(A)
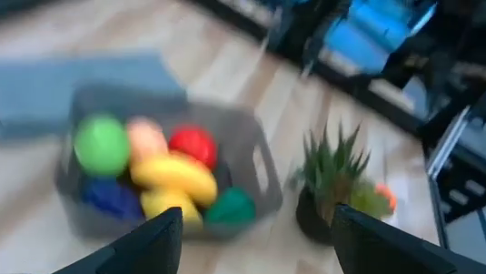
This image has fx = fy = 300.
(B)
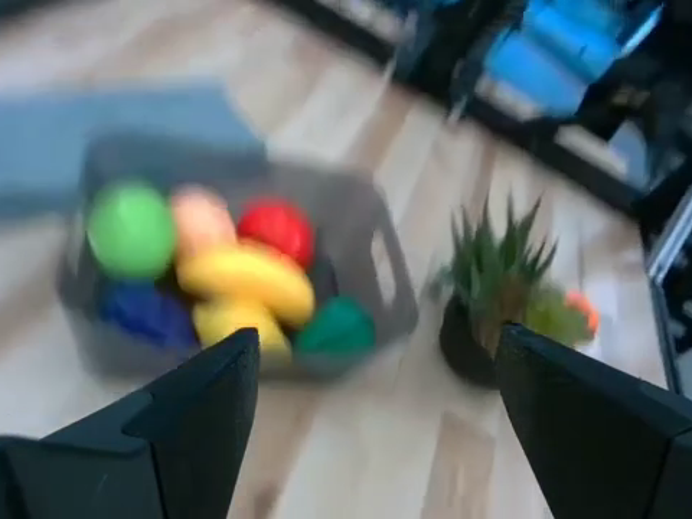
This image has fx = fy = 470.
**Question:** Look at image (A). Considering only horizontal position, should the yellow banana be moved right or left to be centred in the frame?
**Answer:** right

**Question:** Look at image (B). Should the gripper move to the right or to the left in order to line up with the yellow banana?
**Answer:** left

